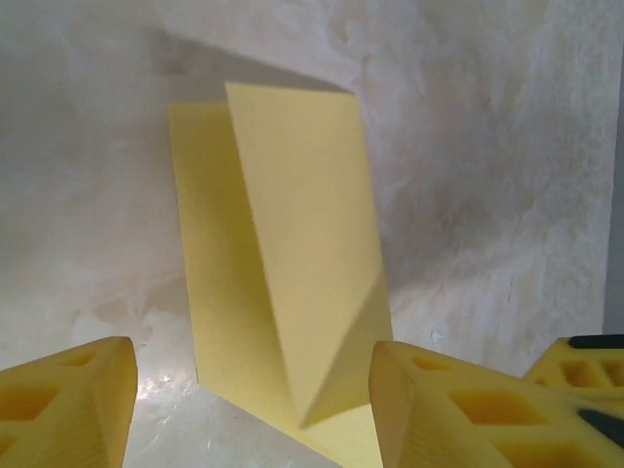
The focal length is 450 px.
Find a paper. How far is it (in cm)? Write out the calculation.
Pixel: (283, 254)
Opposite edges: (264, 87), (304, 442)
Span in the image = √((304 − 264)² + (442 − 87)²) = 357 px
True span ≈ 10.2 cm
Depth = focal length × true span ÷ span in the image = 450 × 10.2 ÷ 357 = 12.9 cm
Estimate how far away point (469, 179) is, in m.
0.284
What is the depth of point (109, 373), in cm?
7.9
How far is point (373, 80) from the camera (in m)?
0.210
